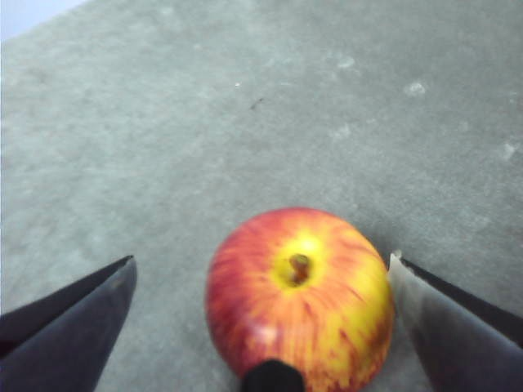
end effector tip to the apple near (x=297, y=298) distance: 2 cm
